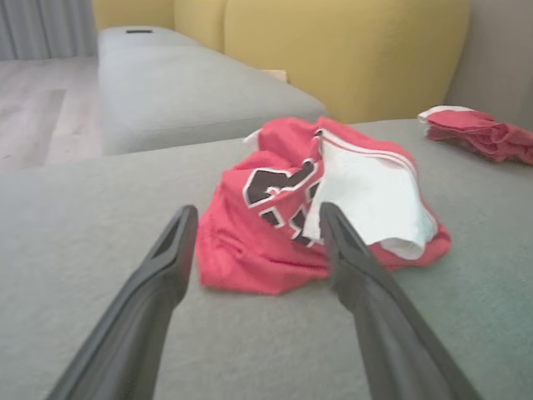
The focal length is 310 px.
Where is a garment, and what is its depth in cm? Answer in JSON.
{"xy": [496, 139], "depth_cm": 41.8}
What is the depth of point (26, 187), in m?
0.348
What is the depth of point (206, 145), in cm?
46.4
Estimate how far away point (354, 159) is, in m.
0.271
